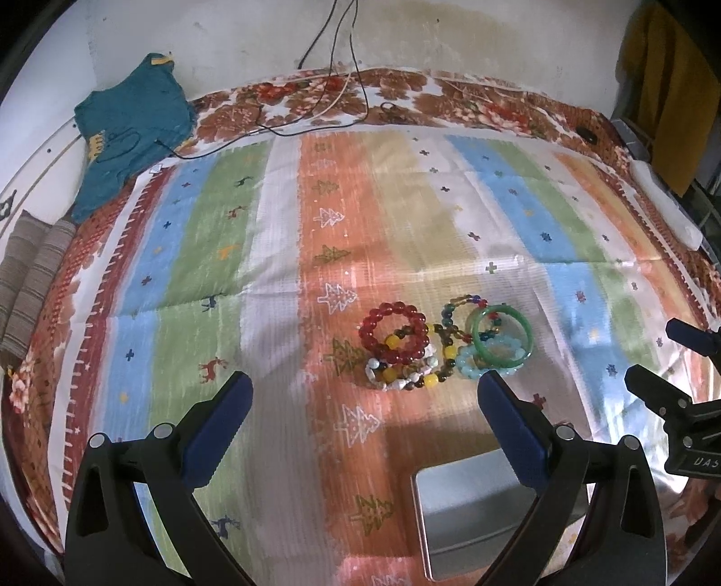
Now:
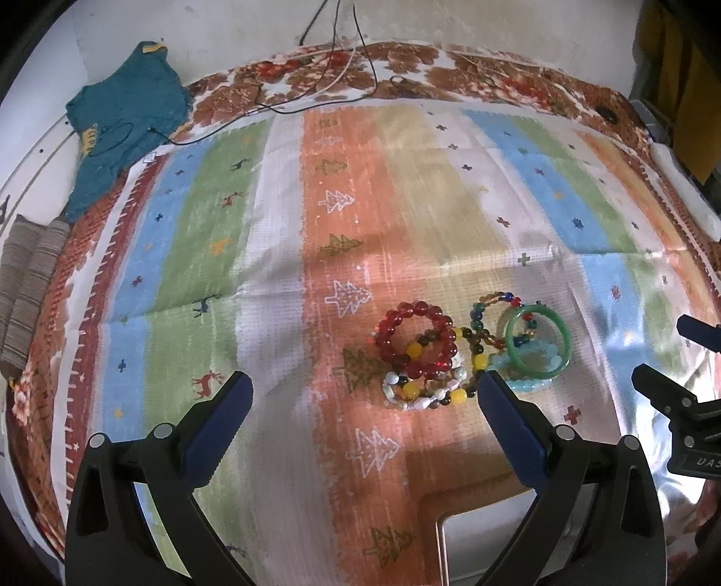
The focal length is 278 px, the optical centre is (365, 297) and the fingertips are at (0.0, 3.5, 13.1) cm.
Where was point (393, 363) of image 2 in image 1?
[374, 351]
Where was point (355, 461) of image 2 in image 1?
[341, 432]
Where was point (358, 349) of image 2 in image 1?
[345, 340]
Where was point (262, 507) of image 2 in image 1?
[257, 478]
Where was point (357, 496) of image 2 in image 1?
[343, 464]
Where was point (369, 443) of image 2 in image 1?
[354, 417]
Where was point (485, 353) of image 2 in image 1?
[455, 345]
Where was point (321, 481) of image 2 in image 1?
[311, 449]
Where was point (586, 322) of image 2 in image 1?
[550, 321]
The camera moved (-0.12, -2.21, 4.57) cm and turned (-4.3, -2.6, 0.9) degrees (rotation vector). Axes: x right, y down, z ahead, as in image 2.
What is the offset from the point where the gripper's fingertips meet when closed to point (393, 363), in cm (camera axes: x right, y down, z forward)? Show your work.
Same point in image 1: (374, 351)
Lens distortion: small
Without the rotation = (374, 351) rotated by (4.3, 2.6, -0.9) degrees = (387, 329)
Shift in y = 329 - 363 = -34 px
Pixels from centre = 329 - 297 = 32 px
Depth = (focal length * move down - pixels from centre * move ahead) / shift = (278 * (-2.21) - 32 * 4.57) / (-34) = (-614.38 - 146.24) / (-34) = -760.62 / (-34) = 22.4 cm
Right of the camera = (x - centre x) * depth / focal length = (393 - 365) * 22.4 / 278 = 2.3 cm
Down from the camera = (y - centre y) * depth / focal length = (363 - 297) * 22.4 / 278 = 5.3 cm
Offset = (right, down, depth) - fingertips = (2.3, 5.3, 22.4) - (0.0, 3.5, 13.1) = (2.3, 1.8, 9.3) cm
Is that point where the fingertips would close? no
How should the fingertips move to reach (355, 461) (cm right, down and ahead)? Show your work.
Same point in image 1: (341, 432)
Lens distortion: too large to triangulate
Depth ≈ 18.1 cm
Right of the camera ≈ -0.8 cm
Down from the camera ≈ 12.3 cm
Offset = (right, down, depth) - fingertips = (-0.8, 12.3, 18.1) - (0.0, 3.5, 13.1) = (-0.8, 8.8, 5.0) cm
Is that point where the fingertips would close? no
